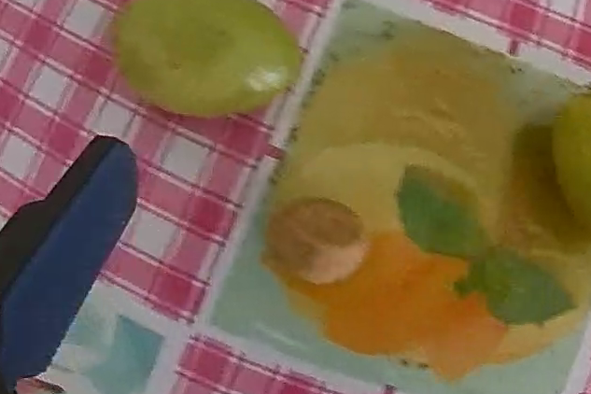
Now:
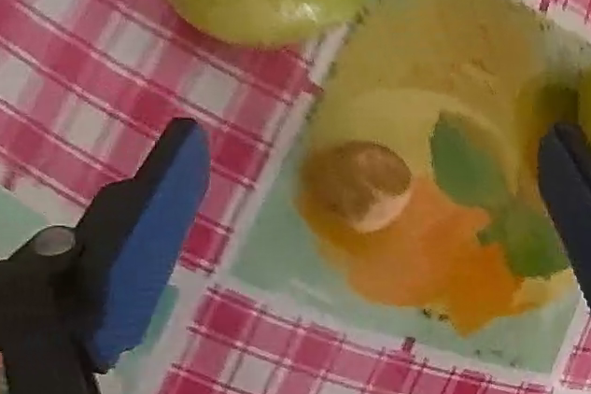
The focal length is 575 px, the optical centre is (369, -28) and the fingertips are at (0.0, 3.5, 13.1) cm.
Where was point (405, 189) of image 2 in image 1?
[356, 240]
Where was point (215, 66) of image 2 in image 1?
[185, 137]
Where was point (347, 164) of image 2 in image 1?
[291, 219]
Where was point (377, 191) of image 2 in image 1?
[320, 244]
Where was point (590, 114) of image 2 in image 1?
[561, 153]
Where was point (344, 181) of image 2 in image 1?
[291, 235]
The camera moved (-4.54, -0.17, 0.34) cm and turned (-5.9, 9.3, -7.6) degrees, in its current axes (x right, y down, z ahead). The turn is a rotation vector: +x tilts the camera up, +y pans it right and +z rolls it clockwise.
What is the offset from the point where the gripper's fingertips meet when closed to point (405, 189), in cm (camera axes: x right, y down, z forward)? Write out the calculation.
Match in image 1: (356, 240)
Lens distortion: significant, but it mostly cancels in the depth
Corrected for the turn = (356, 240) rotated by (5.9, -9.3, 7.6) degrees = (233, 166)
Disparity in x = 233 − 405 = -172 px
Pixels from centre = 233 − 369 = -136 px
Depth = (focal length × move right − pixels from centre × move ahead) ÷ disparity = (575 × (-4.54) − (-136) × 0.34) ÷ (-172) = (-2610.5 − (-46.24)) ÷ (-172) = -2564.26 ÷ (-172) = 14.9 cm
Right of the camera ≈ 1.0 cm
Down from the camera ≈ 5.9 cm
From the fingertips = (right, down, depth) − fingertips = (1.0, 5.9, 14.9) − (0.0, 3.5, 13.1) = (1.0, 2.4, 1.8) cm
Is that point where the fingertips would close? no
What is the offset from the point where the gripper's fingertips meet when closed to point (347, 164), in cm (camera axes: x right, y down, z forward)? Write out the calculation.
Match in image 1: (291, 219)
Lens distortion: significant, but it mostly cancels in the depth
Corrected for the turn = (291, 219) rotated by (5.9, -9.3, 7.6) degrees = (169, 141)
Disparity in x = 169 − 347 = -178 px
Pixels from centre = 169 − 369 = -200 px
Depth = (focal length × move right − pixels from centre × move ahead) ÷ disparity = (575 × (-4.54) − (-200) × 0.34) ÷ (-178) = (-2610.5 − (-68)) ÷ (-178) = -2542.5 ÷ (-178) = 14.3 cm
Right of the camera ≈ -0.6 cm
Down from the camera ≈ 5.0 cm
From the fingertips = (right, down, depth) − fingertips = (-0.6, 5.0, 14.3) − (0.0, 3.5, 13.1) = (-0.6, 1.5, 1.2) cm
Is that point where the fingertips would close? maybe
